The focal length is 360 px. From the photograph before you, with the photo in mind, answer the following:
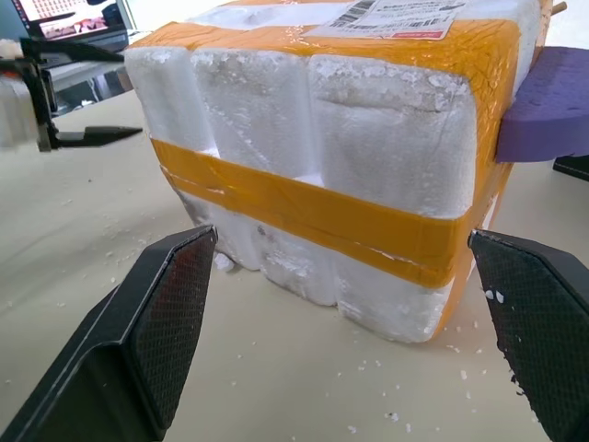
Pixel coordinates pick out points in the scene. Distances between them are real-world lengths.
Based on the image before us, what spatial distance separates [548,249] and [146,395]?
0.279ft

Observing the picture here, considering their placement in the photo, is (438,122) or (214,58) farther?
(214,58)

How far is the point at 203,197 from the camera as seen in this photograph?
0.947 ft

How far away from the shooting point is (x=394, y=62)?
0.124 m

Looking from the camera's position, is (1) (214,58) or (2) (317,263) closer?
(1) (214,58)

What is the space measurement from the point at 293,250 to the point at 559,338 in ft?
0.647

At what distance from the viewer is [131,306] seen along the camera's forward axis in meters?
0.063

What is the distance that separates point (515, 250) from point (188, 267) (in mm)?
73

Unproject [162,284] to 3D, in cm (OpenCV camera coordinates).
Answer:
(-2.4, 1.2, 6.8)

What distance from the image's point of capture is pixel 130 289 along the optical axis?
0.220 feet

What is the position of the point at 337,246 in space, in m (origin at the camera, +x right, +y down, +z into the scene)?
(0.028, 0.015, 0.218)

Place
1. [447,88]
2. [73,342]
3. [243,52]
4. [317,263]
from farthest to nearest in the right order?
1. [317,263]
2. [243,52]
3. [447,88]
4. [73,342]

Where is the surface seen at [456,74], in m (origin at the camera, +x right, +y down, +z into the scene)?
(0.052, -0.046, 0.113)

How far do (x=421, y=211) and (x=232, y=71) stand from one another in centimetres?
11.2

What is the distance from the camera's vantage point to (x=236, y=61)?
0.172 meters

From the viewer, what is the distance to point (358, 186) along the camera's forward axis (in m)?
0.170

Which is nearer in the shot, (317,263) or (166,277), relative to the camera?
(166,277)

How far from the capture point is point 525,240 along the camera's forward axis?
0.085 metres

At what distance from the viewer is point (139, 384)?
60 millimetres

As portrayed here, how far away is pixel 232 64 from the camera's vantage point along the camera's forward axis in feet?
0.573

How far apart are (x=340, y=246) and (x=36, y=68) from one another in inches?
12.33

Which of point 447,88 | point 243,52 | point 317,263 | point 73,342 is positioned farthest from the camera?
point 317,263
